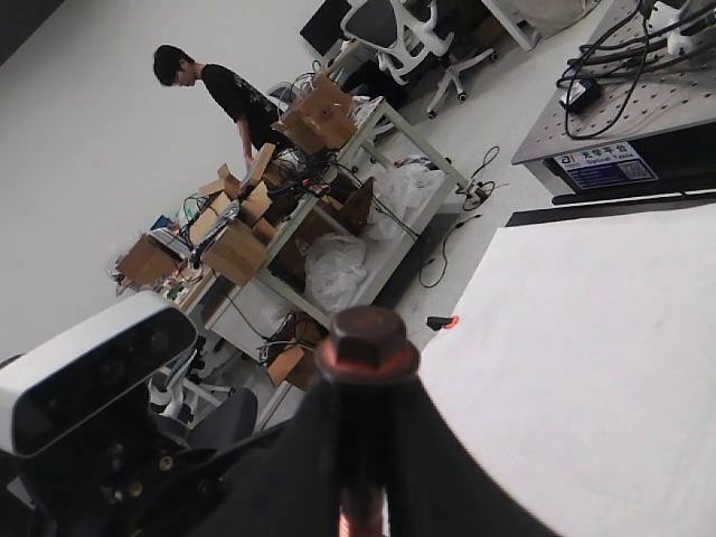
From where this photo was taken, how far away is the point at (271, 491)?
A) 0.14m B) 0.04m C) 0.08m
C
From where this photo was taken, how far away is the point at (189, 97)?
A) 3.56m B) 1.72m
A
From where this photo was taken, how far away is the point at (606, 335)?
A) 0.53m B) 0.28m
A
